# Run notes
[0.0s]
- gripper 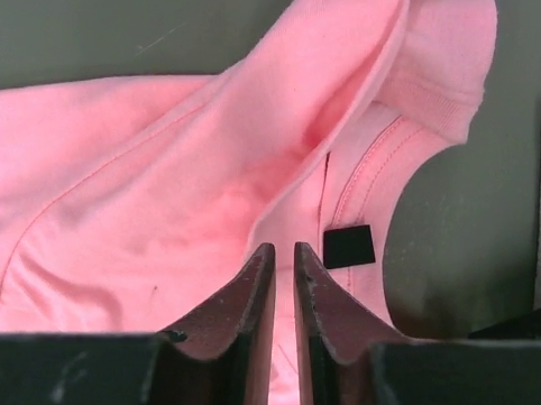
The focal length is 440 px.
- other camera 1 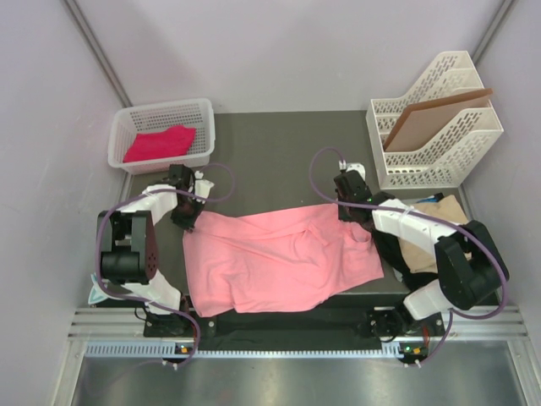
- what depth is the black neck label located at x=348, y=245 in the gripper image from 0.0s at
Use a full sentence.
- The distance between the lens and the black neck label located at x=348, y=245 in the gripper image from 0.0s is 6.9 inches.
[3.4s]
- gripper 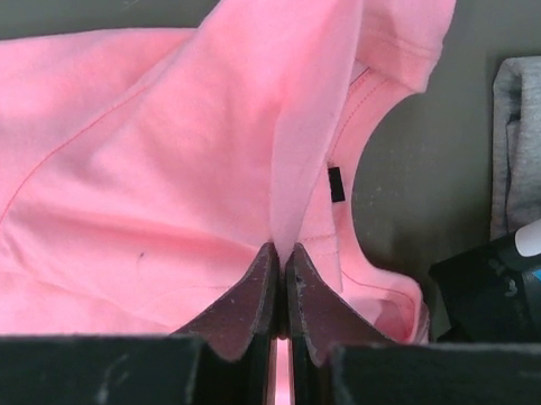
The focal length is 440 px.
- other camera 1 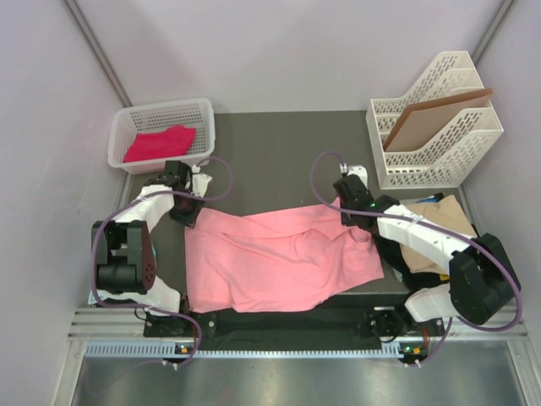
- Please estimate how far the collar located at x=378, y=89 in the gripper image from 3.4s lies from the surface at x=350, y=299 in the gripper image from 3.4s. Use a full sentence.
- The vector from the collar located at x=378, y=89 in the gripper image from 3.4s to the surface at x=350, y=299 in the gripper image from 3.4s has a length of 4.0 inches.
